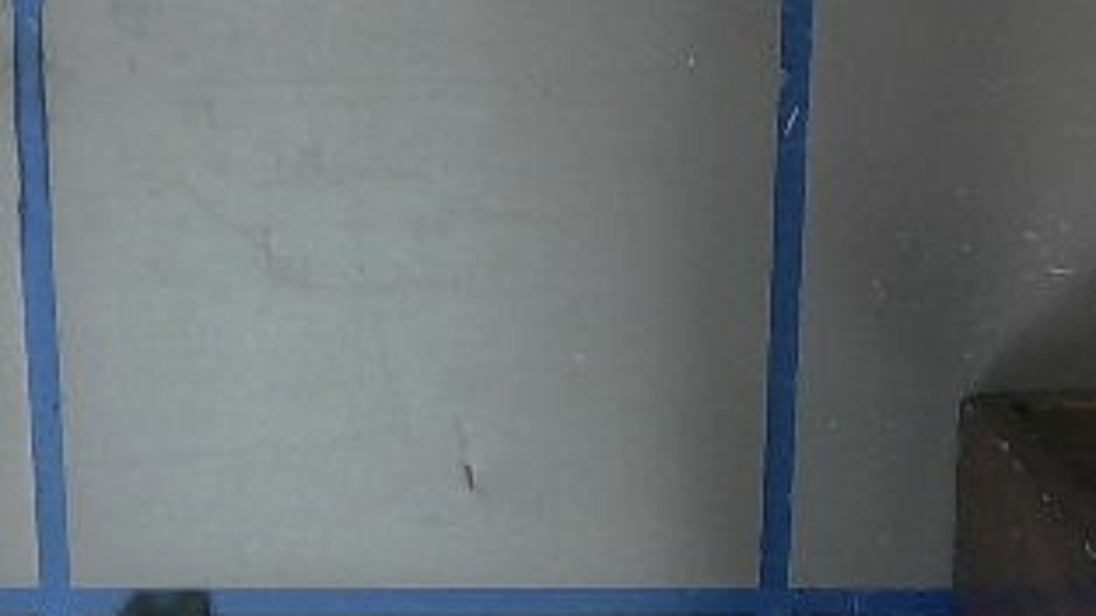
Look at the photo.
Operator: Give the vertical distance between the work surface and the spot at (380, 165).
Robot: Its height is 0.0 cm.
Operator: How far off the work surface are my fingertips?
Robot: The tips are 35.9 cm up.
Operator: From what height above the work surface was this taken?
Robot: It's 50.7 cm up.
